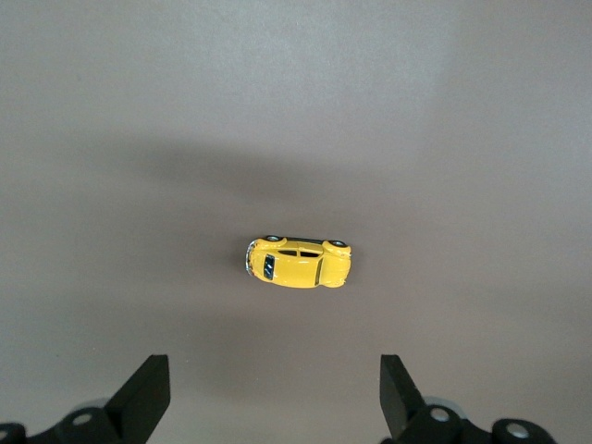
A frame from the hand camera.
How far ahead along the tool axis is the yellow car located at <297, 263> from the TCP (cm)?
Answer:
About 18.9 centimeters.
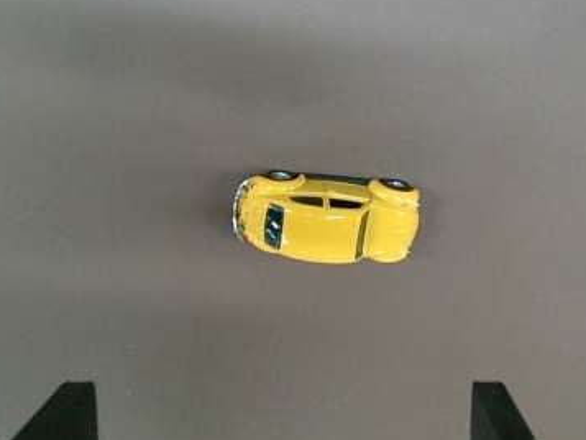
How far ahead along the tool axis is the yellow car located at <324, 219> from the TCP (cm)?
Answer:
About 18.9 centimeters.
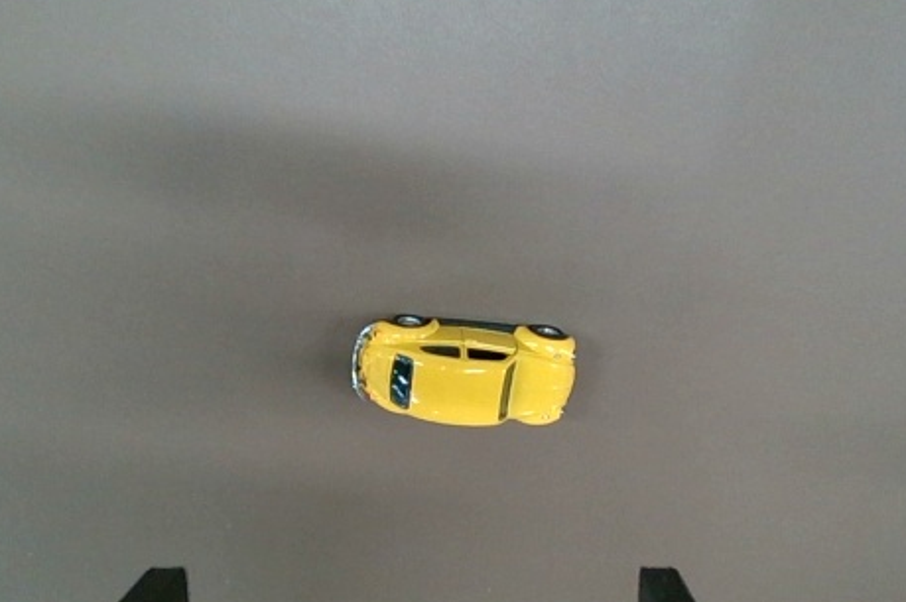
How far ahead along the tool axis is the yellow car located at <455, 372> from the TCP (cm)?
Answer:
About 19.1 centimeters.
